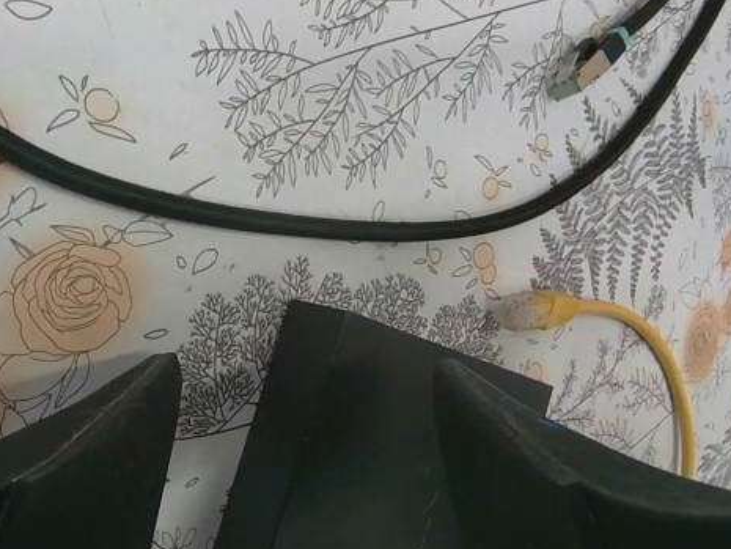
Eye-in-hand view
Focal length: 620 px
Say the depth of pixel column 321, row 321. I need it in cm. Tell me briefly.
Pixel column 321, row 321 is at a depth of 15.7 cm.
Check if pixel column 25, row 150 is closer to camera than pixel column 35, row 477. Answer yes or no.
No.
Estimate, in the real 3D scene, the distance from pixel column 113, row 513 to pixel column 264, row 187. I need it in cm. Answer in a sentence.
The direct distance between pixel column 113, row 513 and pixel column 264, row 187 works out to 9.3 cm.
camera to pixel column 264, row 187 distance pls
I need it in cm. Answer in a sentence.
Pixel column 264, row 187 lies at roughly 16.5 cm from the camera.
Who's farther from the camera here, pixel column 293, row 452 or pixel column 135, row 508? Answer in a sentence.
Depth comparison of pixel column 293, row 452 and pixel column 135, row 508: the farther is pixel column 293, row 452.
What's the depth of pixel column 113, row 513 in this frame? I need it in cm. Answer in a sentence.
From the viewpoint of this photo, pixel column 113, row 513 is 9.8 cm away.
